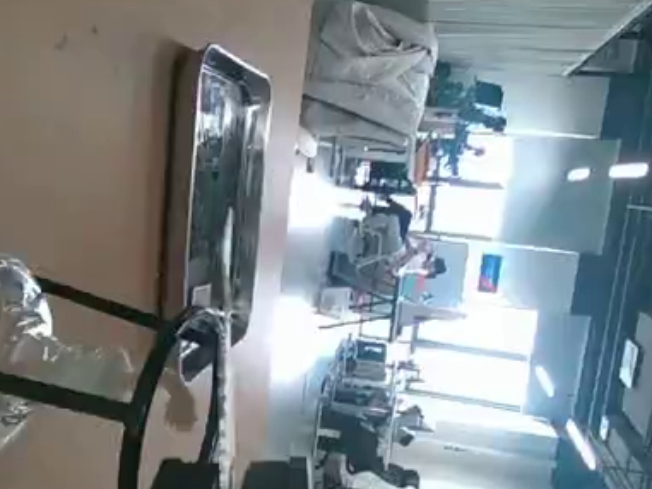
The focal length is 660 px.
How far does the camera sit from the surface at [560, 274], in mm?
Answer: 5867 mm
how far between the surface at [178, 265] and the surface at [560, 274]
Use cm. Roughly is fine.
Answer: 579 cm
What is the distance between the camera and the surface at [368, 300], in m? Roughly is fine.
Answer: 6.26 m
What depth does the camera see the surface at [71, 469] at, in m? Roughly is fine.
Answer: 0.39 m
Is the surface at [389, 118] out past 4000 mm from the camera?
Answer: Nope
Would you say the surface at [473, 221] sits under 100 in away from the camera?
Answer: Nope
